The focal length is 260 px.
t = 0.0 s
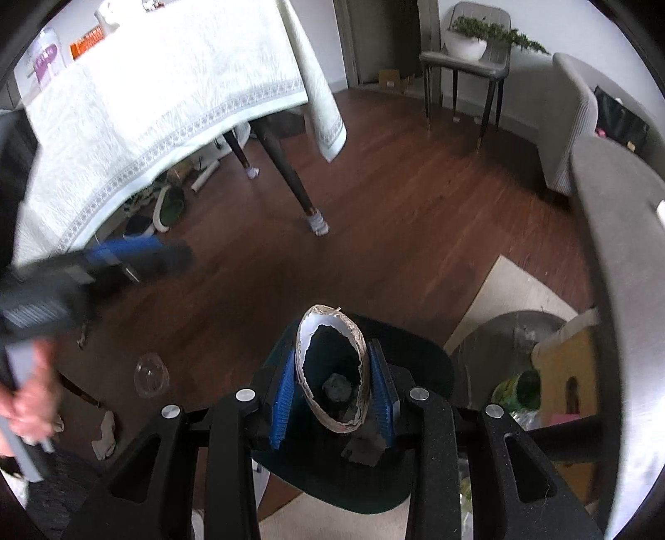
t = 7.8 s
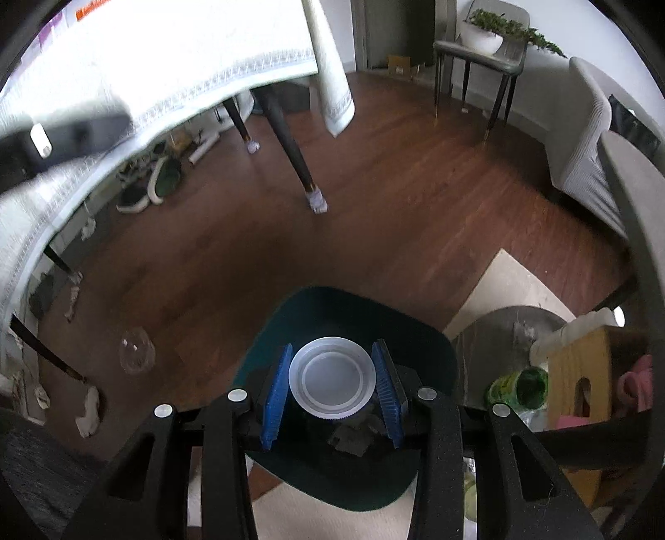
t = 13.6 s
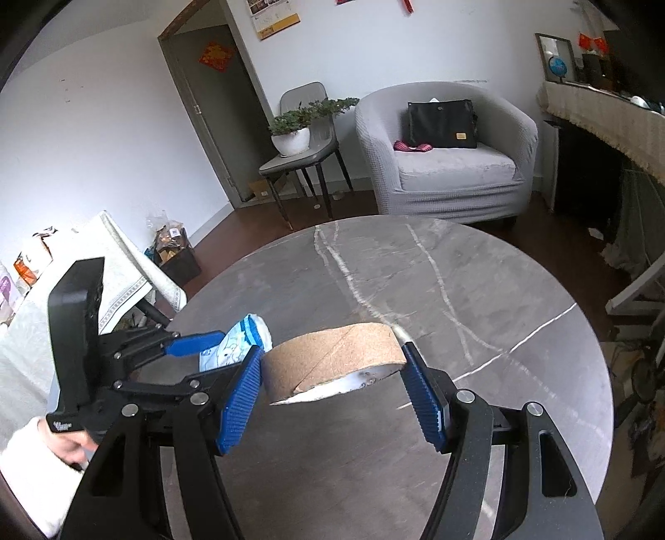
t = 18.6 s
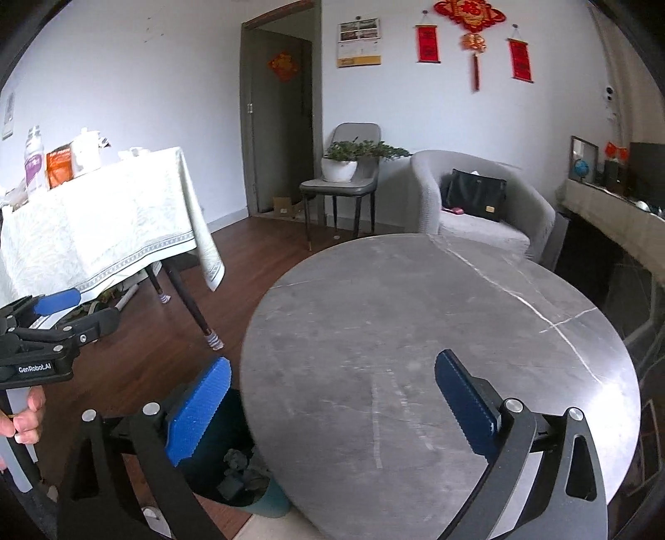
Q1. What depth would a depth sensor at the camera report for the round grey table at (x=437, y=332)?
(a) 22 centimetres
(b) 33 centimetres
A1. (a)

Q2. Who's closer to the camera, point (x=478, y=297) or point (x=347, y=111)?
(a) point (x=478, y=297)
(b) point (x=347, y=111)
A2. (a)

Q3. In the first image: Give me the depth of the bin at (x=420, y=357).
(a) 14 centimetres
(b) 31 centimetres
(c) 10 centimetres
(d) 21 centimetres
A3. (b)

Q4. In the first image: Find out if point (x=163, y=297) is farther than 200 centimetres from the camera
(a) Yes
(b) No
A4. (b)

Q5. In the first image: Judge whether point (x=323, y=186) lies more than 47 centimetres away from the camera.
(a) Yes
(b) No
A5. (a)

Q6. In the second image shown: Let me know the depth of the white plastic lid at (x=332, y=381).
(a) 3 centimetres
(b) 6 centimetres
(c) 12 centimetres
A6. (c)

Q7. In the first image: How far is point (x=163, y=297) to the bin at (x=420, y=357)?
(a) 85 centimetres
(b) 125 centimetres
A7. (a)

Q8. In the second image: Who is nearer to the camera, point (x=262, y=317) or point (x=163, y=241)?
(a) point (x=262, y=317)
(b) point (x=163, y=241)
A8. (a)

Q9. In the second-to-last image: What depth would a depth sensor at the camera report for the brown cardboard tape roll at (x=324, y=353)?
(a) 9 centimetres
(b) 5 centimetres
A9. (a)

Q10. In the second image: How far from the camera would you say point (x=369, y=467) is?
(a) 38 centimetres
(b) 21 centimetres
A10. (a)

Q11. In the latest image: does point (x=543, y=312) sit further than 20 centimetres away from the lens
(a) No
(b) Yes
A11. (b)

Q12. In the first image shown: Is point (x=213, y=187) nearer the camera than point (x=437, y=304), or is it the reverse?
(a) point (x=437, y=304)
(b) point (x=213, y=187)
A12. (a)

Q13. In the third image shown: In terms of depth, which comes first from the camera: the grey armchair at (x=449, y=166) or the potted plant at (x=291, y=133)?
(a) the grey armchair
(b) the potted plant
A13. (a)

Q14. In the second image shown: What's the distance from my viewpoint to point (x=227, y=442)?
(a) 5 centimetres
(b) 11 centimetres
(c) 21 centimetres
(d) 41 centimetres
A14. (a)

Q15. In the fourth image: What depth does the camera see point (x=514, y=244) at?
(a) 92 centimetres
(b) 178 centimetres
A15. (a)

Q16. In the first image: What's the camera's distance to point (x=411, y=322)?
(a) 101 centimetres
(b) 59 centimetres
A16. (b)

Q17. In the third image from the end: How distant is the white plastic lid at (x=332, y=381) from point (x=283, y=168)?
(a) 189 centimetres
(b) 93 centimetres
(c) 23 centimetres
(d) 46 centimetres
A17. (b)

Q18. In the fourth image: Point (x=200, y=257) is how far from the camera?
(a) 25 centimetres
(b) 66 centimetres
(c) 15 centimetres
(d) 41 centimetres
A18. (b)

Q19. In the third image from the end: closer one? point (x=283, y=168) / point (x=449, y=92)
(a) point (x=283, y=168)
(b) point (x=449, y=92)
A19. (a)

